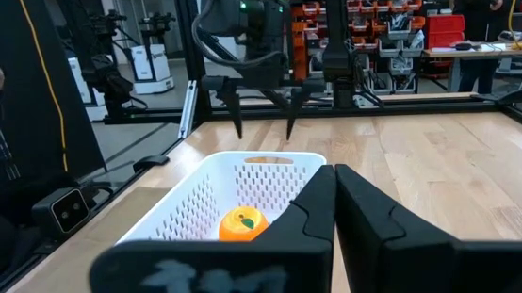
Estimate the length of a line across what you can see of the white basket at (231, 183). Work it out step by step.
True size ≈ 19.7 cm
Opposite edges: (137, 222), (325, 160)
Size in the image = √((325 − 137)² + (222 − 160)²) = 198 px
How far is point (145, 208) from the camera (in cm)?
41.3
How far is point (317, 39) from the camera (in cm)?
233.1
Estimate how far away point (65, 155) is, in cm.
193.1
